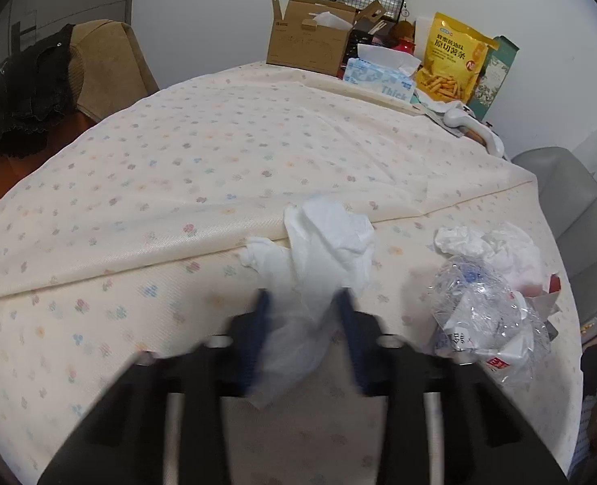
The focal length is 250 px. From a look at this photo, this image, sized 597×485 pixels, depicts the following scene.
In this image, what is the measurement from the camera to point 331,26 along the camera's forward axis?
0.359 metres

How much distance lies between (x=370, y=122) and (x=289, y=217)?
216mm

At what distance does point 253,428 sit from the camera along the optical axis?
0.294 feet

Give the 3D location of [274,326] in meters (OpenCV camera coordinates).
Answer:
(-0.012, 0.043, 0.122)

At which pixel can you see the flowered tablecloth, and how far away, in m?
(181, 176), 0.178 m

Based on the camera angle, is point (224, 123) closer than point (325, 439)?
No

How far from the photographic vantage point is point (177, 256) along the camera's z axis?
13.2 centimetres

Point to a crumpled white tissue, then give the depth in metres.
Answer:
(327, 241), 0.141 metres

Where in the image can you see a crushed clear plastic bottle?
[481,314]

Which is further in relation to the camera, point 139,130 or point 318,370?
point 139,130

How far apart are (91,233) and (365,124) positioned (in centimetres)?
31.5

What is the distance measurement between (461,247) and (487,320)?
9.0 cm

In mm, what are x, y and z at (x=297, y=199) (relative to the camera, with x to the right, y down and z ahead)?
(0, -29, 166)

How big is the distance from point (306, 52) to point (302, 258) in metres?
0.481

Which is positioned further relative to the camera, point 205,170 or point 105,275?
point 205,170

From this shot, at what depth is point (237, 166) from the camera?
0.195 metres

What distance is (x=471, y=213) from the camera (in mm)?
226

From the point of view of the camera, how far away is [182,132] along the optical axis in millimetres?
218

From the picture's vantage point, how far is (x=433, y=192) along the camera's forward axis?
21.7cm

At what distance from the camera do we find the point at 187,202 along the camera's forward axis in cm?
16.2
